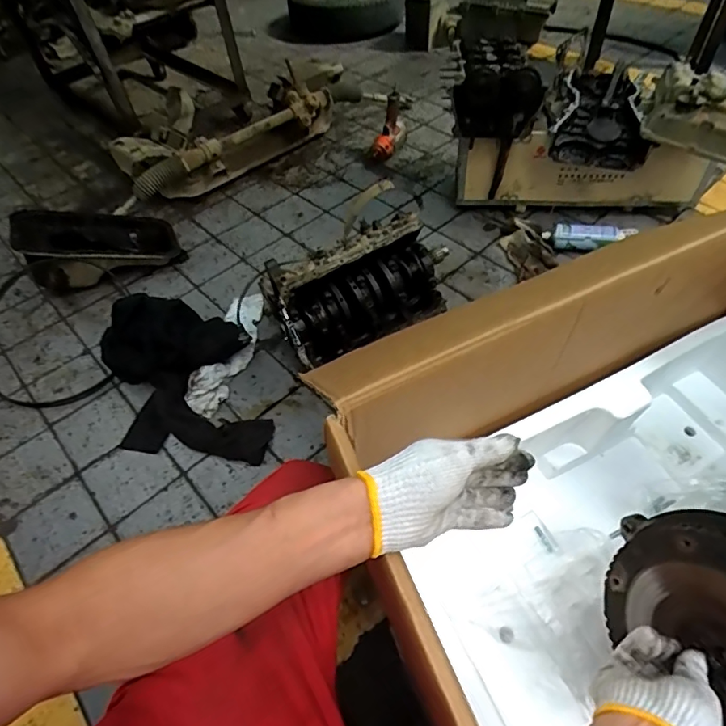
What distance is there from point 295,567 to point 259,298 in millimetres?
961

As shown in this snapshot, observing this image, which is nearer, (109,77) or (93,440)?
(93,440)

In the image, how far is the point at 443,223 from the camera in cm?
139.8

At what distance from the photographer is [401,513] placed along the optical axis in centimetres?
38.0

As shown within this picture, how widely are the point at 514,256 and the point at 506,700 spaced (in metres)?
1.008

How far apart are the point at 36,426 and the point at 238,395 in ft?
1.451

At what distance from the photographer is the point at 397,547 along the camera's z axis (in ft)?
1.287

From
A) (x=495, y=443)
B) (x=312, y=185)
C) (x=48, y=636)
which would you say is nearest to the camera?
(x=48, y=636)

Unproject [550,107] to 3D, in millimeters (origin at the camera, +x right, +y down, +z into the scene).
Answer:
(513, -699, 1319)

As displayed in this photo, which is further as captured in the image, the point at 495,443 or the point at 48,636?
the point at 495,443

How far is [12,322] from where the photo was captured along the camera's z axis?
123.7 cm

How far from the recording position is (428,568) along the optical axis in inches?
25.07

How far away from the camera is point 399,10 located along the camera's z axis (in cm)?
229.6

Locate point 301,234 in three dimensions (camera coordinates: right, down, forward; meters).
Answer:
(-0.182, -0.379, 1.416)

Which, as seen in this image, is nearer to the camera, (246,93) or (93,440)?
(93,440)

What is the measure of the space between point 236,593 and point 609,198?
1.411 meters

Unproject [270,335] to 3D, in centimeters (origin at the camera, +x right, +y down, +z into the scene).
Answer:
(-22.7, -6.9, 118.2)

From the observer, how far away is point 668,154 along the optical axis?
126.7 centimetres

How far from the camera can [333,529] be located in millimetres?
375

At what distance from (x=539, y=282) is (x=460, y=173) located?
2.341 feet

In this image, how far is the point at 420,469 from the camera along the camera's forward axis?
38.4cm

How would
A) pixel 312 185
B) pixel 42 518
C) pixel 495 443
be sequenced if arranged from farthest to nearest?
pixel 312 185 → pixel 42 518 → pixel 495 443

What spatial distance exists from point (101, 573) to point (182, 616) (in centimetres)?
6.5
